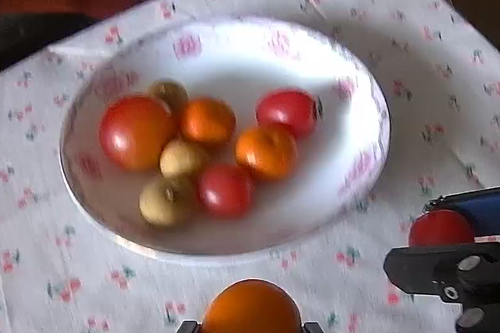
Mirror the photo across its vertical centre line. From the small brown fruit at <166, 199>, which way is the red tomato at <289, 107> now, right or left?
left
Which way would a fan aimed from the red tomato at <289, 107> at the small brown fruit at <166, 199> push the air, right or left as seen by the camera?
left
